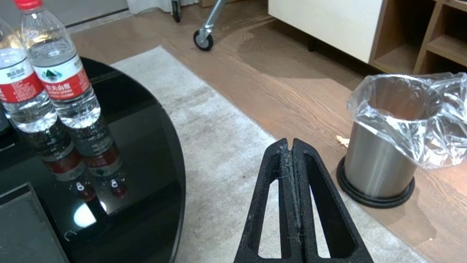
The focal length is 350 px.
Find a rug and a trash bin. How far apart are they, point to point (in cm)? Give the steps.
Rug: pixel (225, 142), depth ~ 121.5 cm
Trash bin: pixel (415, 131), depth ~ 78.6 cm
Offset across the image ~ 47.2 cm
Depth offset = 121.5 - 78.6 = 42.9 cm
Straight-line distance = sqrt(offset across the image**2 + depth offset**2) = sqrt(47.2**2 + 42.9**2) = 63.8 cm
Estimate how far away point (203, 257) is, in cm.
91.3
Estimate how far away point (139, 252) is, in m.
0.394
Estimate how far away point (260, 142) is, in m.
1.213
